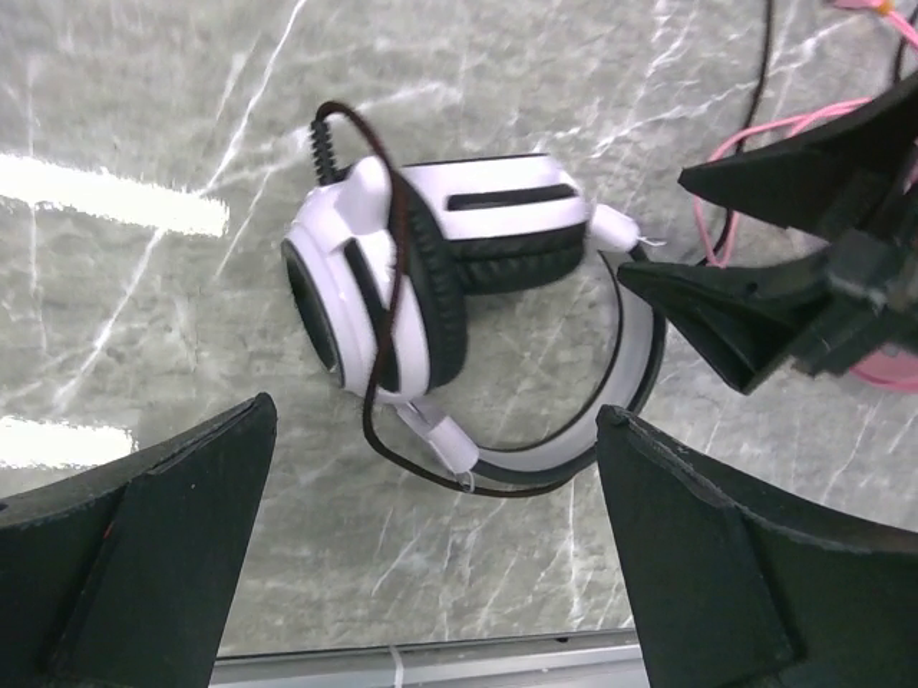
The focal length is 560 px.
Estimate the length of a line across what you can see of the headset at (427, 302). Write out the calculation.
Real size ~ 20.8 cm
Edge pixels: (288, 279), (663, 341)
Size in the image = sqrt((663 - 288)**2 + (341 - 279)**2) = 380 px
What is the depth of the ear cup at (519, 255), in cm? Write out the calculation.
Real size ~ 2.2 cm
Edge pixels: (517, 235), (524, 288)
Size in the image = sqrt((524 - 517)**2 + (288 - 235)**2) = 53 px
Depth = focal length * real size / size in the image = 560 * 2.2 / 53 = 23.2 cm
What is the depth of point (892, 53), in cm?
45.1
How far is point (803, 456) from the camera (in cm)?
44.1
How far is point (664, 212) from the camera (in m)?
0.370
